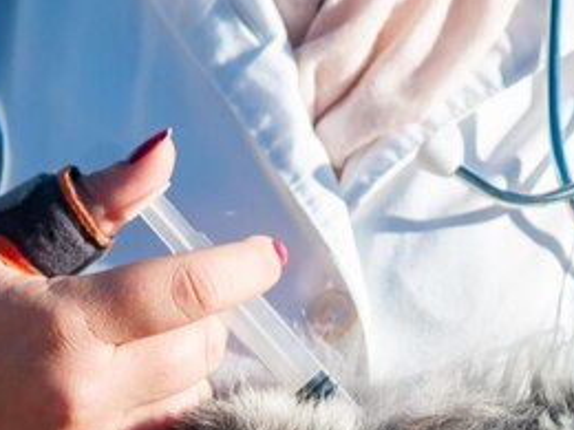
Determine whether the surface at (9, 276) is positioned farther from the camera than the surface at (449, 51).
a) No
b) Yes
a
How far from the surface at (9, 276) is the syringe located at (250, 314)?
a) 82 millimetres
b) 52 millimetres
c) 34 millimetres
a
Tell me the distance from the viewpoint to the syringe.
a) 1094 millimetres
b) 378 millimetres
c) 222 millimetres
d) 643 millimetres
d
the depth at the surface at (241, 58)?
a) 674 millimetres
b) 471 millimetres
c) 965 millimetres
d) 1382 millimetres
a
